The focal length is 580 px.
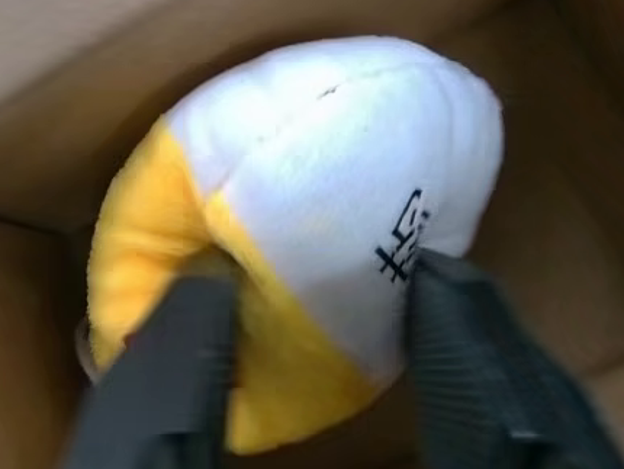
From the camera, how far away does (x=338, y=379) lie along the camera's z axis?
95 mm

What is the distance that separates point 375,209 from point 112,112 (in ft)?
0.15

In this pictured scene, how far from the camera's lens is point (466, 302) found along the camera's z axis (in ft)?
0.25

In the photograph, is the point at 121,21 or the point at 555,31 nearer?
the point at 121,21

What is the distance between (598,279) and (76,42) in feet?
0.36

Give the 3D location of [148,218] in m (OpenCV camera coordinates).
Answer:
(-0.027, -0.003, 0.095)

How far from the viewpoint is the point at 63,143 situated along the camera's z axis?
0.10 m

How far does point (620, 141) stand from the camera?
12.7 centimetres

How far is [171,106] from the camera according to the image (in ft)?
0.33

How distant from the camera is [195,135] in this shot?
0.301ft

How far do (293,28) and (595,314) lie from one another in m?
0.09

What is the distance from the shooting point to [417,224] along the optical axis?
0.09 m

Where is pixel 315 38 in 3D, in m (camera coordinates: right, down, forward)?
(0.001, -0.034, 0.098)

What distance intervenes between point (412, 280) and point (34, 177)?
0.231 ft

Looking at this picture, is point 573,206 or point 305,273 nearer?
point 305,273

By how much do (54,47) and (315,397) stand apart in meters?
0.07

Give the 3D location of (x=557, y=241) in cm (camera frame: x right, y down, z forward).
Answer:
(5.2, 0.1, 12.5)

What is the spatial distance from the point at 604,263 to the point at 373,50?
0.07m

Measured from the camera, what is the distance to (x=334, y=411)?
3.84 inches

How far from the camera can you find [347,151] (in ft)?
0.28

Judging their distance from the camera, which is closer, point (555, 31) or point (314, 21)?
point (314, 21)
